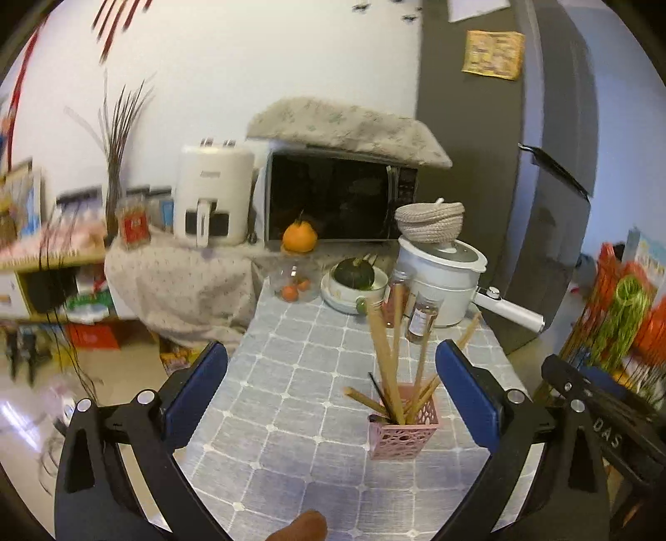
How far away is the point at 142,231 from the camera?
61.6cm

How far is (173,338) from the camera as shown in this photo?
687mm

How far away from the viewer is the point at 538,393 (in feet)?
1.816

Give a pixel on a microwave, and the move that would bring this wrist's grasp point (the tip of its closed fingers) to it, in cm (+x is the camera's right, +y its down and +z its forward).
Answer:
[337,200], offset (1.4, -23.8, 57.2)

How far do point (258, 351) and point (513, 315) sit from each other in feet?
1.961

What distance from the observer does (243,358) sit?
0.461 meters

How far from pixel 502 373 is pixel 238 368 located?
1.842 feet

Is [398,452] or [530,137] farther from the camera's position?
[530,137]

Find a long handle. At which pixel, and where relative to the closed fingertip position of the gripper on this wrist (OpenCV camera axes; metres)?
(512, 310), offset (0.443, 0.058, 0.387)

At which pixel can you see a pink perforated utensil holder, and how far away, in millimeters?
(403, 431), 265 millimeters

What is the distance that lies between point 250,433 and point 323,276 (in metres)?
0.470

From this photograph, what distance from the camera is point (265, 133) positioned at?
0.515 metres

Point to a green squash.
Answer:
(354,283)

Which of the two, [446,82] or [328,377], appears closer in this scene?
[328,377]

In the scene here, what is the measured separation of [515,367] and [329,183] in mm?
1104

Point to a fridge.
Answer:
(520, 167)

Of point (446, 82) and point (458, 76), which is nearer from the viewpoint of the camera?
point (458, 76)

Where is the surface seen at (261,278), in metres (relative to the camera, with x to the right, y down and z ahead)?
(-0.209, 0.018, 0.730)

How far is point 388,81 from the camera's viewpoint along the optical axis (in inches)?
34.52

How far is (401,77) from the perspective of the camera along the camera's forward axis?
878 millimetres

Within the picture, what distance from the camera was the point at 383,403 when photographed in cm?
29.5

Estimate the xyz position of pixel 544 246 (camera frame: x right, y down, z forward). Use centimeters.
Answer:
(73.5, -8.9, 66.3)

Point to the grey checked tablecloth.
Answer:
(291, 375)
